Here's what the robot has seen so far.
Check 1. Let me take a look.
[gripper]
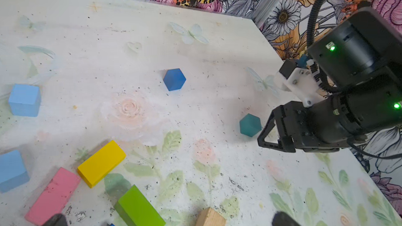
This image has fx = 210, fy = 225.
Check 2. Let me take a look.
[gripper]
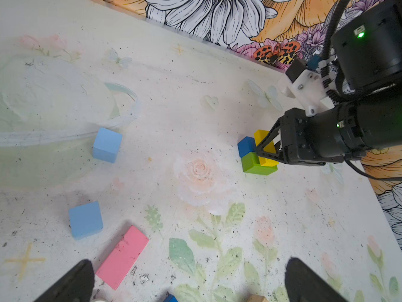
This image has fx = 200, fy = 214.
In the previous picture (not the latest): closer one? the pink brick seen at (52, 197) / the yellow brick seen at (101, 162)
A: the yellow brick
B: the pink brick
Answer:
B: the pink brick
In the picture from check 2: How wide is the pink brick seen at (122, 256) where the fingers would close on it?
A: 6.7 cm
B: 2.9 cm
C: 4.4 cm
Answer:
B: 2.9 cm
